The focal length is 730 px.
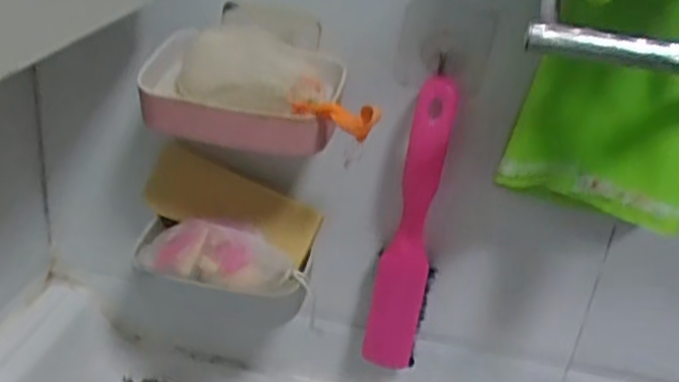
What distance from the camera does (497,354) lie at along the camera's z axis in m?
0.601

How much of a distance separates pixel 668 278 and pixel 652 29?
20.1 cm

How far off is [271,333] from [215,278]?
0.155 metres

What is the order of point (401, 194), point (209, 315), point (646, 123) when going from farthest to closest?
point (209, 315) → point (401, 194) → point (646, 123)

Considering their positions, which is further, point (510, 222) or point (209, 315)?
point (209, 315)

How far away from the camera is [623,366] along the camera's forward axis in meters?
0.585

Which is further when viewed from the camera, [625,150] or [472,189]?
[472,189]

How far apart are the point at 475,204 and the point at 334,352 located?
0.189 m

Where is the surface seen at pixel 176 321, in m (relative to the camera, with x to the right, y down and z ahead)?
(-0.143, 0.114, 0.636)

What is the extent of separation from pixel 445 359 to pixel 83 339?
0.311 meters

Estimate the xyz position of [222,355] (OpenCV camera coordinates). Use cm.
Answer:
(-10.2, 14.4, 63.5)

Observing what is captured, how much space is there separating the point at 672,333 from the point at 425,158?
242 millimetres

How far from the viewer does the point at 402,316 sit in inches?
22.54

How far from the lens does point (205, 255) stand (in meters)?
0.489

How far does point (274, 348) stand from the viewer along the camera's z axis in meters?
0.630

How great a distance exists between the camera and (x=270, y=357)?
63.3cm

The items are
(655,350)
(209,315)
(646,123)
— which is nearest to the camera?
(646,123)

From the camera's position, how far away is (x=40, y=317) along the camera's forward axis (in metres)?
0.612

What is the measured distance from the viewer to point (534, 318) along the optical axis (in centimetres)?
58.3

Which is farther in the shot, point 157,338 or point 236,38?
point 157,338

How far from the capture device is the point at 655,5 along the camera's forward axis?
39.1 cm

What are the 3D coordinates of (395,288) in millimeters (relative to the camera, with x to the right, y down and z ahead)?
(43, 76, 565)

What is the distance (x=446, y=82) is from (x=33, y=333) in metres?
0.397
